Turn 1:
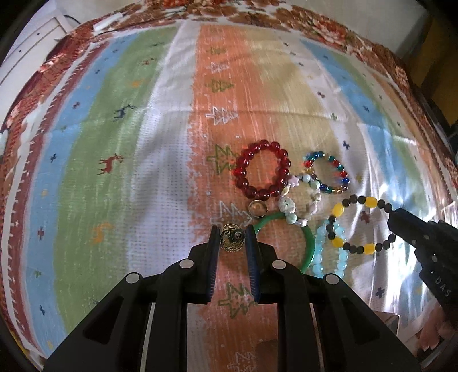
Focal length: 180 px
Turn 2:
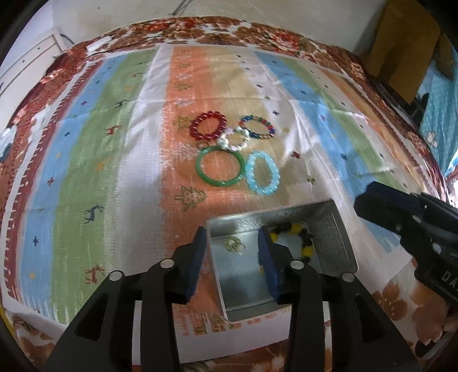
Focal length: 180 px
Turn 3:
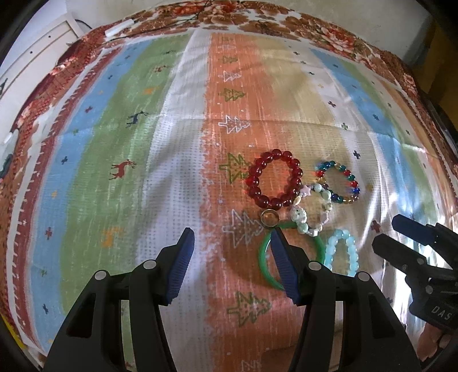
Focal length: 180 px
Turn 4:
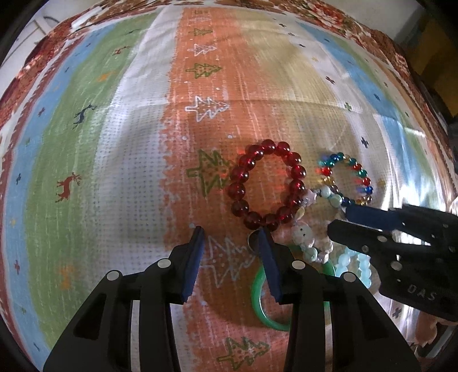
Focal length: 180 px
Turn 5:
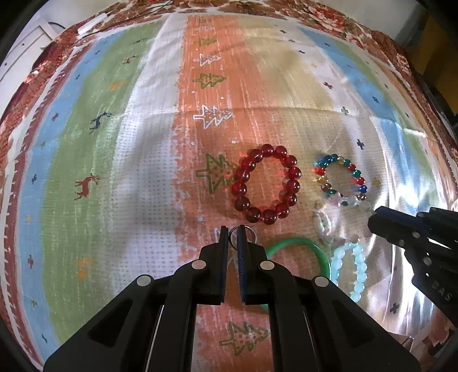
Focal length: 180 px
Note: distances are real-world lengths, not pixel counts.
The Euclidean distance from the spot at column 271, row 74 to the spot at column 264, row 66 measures twenty-four millimetres.
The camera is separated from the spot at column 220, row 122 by one hundred seventy-six millimetres.
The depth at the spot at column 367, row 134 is one hundred ninety-five millimetres.
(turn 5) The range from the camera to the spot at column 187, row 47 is two hundred twenty-eight millimetres.
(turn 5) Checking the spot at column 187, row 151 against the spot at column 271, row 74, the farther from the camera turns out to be the spot at column 271, row 74.
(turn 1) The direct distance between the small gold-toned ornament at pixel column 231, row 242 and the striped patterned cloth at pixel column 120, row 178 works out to one hundred forty-two millimetres.
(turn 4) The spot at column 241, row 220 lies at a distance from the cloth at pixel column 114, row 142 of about one hundred thirty millimetres.
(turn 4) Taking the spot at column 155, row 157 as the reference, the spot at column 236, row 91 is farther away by thirty-seven millimetres.
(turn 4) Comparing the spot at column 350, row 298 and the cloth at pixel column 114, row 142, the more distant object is the cloth at pixel column 114, row 142.
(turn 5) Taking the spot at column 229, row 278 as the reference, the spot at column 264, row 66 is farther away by ninety-two millimetres.
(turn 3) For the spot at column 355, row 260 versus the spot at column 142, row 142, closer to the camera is the spot at column 355, row 260.
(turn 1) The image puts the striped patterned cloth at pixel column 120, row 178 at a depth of one hundred sixty-nine millimetres.
